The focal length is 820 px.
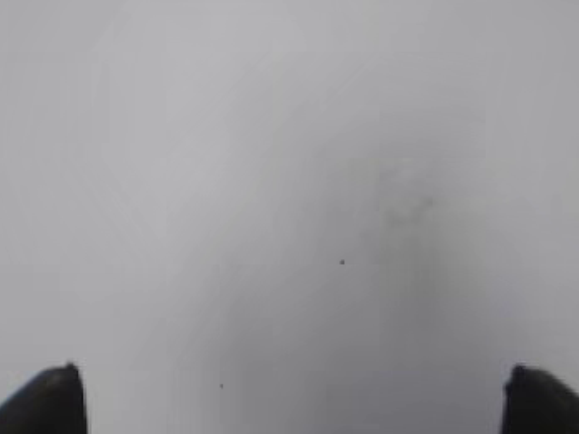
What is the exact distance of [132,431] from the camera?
0.289 m

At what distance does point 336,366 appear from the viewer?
0.292 m

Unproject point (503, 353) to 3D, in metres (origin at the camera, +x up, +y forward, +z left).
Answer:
(-0.049, 0.295, -0.076)

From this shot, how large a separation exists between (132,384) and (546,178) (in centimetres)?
16.4

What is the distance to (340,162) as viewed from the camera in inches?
11.39

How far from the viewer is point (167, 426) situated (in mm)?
290

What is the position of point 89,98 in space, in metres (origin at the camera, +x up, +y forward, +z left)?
(0.041, 0.283, 0.070)

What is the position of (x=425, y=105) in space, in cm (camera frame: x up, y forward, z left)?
(3.9, 29.0, -4.8)

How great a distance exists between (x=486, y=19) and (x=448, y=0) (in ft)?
0.049

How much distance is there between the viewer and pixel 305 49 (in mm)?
287

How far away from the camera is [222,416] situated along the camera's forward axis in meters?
0.291

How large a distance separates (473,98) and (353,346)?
9.8 centimetres

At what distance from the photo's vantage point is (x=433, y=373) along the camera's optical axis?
29.4 centimetres

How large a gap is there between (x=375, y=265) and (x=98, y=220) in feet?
0.324

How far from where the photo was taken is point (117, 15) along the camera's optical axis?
28.2 centimetres

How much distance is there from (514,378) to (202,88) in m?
0.193

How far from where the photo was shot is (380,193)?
29.1 cm

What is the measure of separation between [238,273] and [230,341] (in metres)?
0.024
